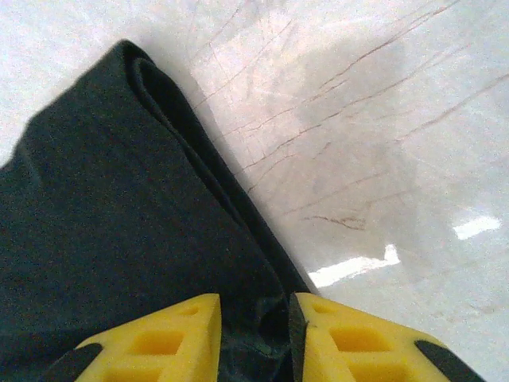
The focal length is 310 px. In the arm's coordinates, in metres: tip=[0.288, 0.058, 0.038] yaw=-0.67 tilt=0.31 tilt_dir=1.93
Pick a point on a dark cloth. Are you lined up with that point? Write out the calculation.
Dark cloth: pixel (128, 220)
Where the gripper would land: (272, 268)
Offset right in the picture ≈ -0.063 m
Offset up in the picture ≈ 0.012 m
Picture right, in the arm's axes = (cos(yaw), sin(yaw)) = (cos(-0.67), sin(-0.67)) = (0.784, -0.621)
Picture up, in the arm's axes = (-sin(yaw), cos(yaw)) = (0.621, 0.784)
Move = offset right × picture right + offset up × picture up = -0.063 × (0.784, -0.621) + 0.012 × (0.621, 0.784) = (-0.042, 0.049) m
New position = tip + move = (0.288, 0.058) + (-0.042, 0.049) = (0.246, 0.107) m
Length of the move = √((-0.042)² + 0.049²) = 0.065 m
Lined up (within 0.02 m)? 0.065 ≥ 0.02, so no
